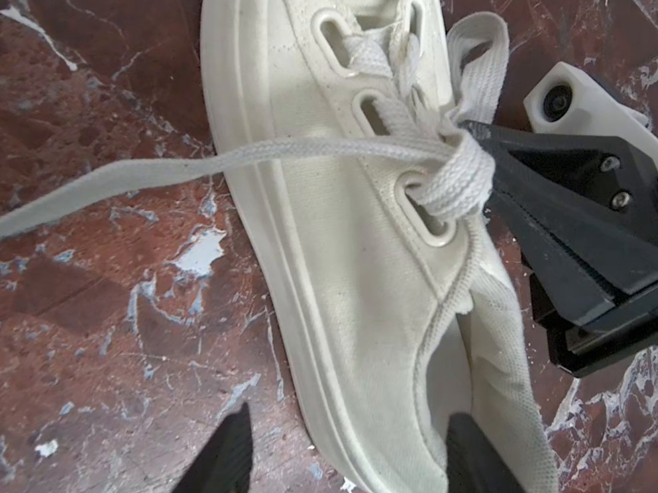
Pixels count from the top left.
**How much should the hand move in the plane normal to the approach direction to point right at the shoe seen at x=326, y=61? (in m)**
0.006 metres to the left and 0.054 metres up

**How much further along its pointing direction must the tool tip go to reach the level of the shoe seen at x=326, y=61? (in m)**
~0.096 metres

